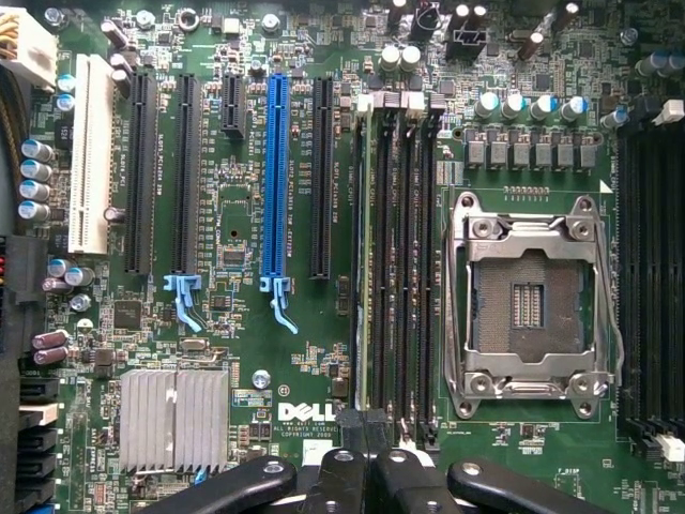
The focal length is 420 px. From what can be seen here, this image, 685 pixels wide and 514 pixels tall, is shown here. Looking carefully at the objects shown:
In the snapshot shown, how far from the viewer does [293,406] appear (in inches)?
7.52

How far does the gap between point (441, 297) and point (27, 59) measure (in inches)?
8.10

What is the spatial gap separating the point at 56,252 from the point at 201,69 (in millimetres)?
107

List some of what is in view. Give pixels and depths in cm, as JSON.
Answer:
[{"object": "finned heatsink", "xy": [172, 420], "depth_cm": 18.2}, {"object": "CPU socket", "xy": [527, 305], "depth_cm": 19.3}, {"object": "DELL marking", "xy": [305, 413], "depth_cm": 19.1}]

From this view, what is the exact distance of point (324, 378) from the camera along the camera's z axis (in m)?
0.19

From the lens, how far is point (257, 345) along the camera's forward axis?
192 mm

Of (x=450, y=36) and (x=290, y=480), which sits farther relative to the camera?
(x=450, y=36)

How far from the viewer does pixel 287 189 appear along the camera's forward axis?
0.20 meters

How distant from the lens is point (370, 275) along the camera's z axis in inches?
7.58

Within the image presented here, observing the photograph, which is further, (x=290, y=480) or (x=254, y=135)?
(x=254, y=135)

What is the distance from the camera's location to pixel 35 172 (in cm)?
18.5

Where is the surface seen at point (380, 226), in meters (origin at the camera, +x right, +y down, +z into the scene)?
(0.018, -0.016, 0.193)

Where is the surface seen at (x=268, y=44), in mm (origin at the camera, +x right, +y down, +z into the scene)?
(-35, -102, 197)

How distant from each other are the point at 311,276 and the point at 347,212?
3.4 cm

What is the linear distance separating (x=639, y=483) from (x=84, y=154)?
291 millimetres

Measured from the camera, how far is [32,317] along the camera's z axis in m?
0.18

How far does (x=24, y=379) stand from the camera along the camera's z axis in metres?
0.18
